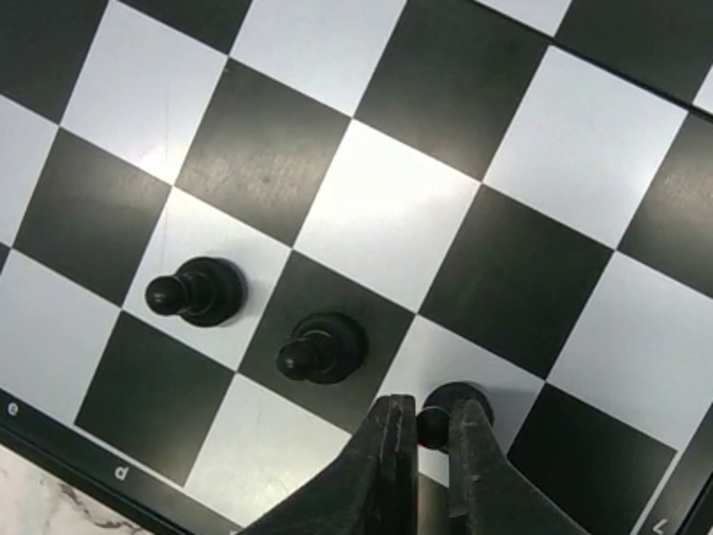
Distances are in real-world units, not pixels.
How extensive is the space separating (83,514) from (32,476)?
0.018m

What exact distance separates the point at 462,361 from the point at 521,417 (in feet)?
0.059

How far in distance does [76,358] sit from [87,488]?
0.032m

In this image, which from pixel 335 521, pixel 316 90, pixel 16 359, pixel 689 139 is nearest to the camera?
pixel 335 521

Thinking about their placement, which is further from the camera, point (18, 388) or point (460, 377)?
point (18, 388)

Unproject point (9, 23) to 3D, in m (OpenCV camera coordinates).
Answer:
(-0.079, -0.056, 0.193)

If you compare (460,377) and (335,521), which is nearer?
(335,521)

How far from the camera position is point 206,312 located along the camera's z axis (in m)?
0.173

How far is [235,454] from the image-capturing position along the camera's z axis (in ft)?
0.591

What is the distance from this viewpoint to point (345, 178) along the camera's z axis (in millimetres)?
171

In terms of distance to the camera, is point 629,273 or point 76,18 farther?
point 76,18

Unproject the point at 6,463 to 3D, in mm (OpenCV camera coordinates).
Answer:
(-94, 54, 218)

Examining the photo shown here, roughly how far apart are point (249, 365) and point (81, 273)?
46 millimetres

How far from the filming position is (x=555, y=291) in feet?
0.519

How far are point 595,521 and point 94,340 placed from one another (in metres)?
0.123

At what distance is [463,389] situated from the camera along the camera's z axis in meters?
0.163

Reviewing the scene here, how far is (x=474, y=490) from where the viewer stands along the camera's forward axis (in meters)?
0.093

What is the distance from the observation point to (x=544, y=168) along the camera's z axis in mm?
158

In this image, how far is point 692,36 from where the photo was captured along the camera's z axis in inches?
5.87

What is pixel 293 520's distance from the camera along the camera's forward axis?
88mm

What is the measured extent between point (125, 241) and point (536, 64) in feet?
0.332

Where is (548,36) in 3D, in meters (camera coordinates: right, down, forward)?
(0.040, -0.048, 0.157)

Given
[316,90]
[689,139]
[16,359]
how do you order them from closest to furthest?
[689,139], [316,90], [16,359]
